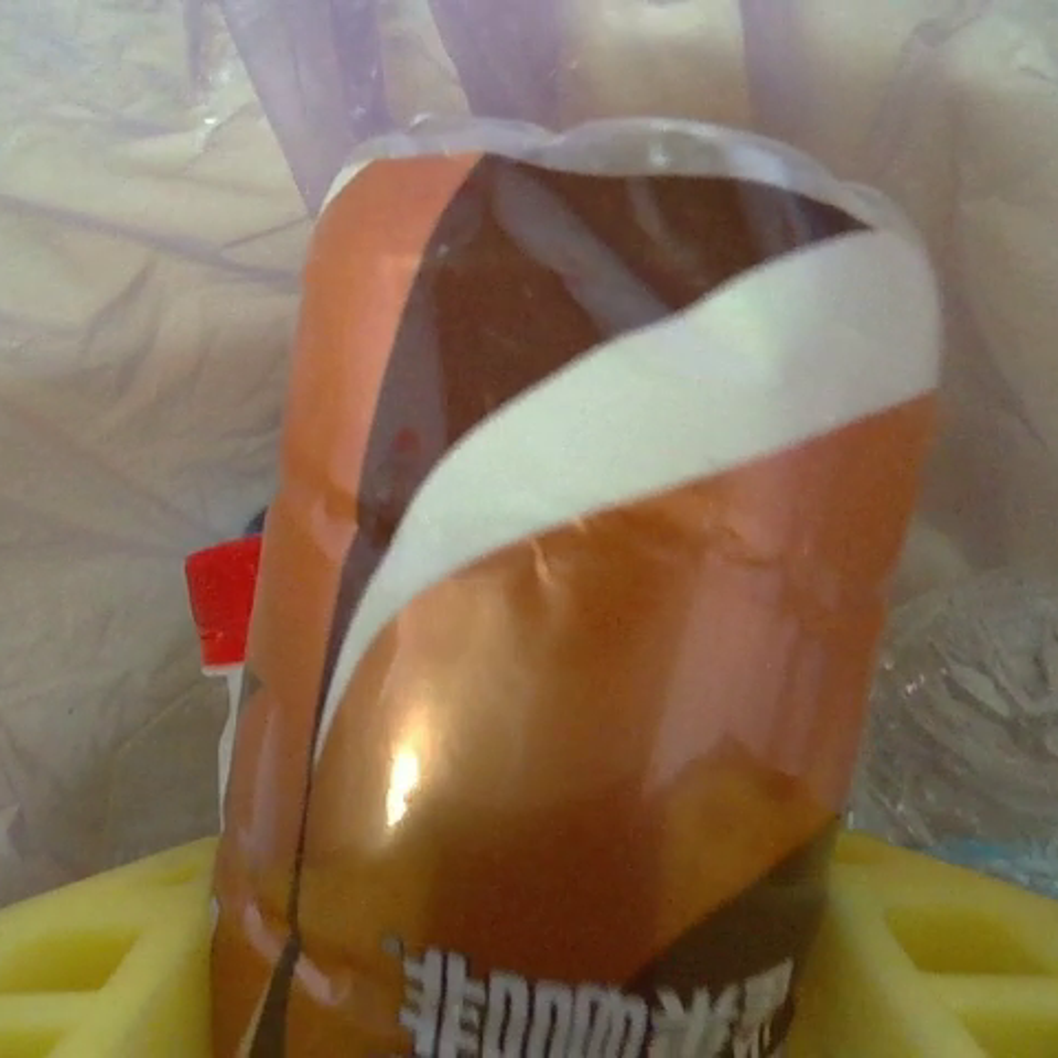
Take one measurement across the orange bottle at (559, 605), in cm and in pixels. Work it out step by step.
Actual size ≈ 4.6 cm
Opposite edges: (264, 562), (872, 652)
Apparent size = √((872 − 264)² + (652 − 562)²) = 615 px
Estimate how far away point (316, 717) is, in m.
0.061
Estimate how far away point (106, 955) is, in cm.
7.0
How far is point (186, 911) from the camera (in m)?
0.072
